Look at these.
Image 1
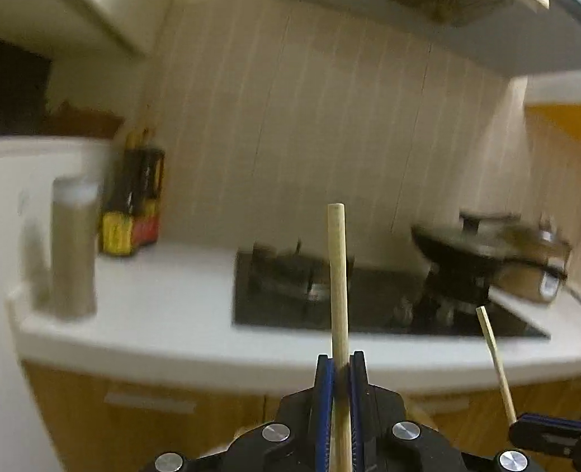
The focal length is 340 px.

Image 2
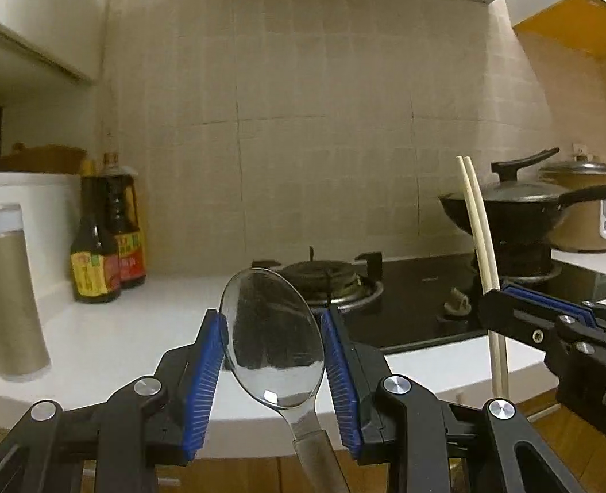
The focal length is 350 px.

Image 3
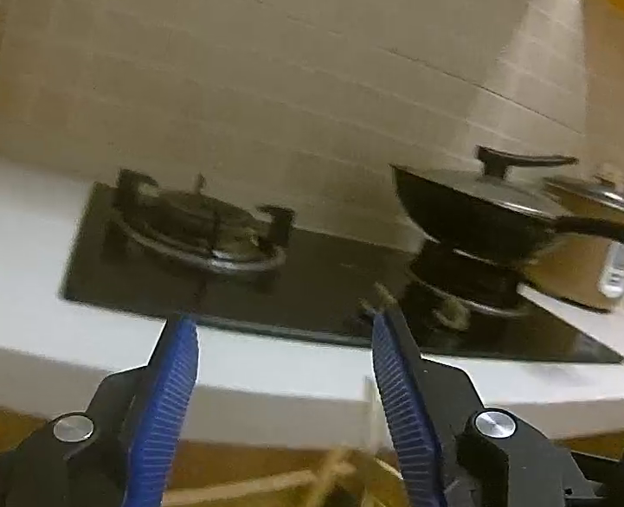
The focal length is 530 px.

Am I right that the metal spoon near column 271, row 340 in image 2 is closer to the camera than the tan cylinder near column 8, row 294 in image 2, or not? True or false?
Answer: true
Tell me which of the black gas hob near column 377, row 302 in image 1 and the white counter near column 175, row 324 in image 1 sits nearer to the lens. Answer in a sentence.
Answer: The white counter sits closer.
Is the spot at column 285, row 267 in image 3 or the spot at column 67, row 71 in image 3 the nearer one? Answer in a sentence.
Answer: I'd say the spot at column 285, row 267 in image 3.
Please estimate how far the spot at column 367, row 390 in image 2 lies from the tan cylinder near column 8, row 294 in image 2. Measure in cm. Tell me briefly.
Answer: Straight line: 40.7 centimetres.
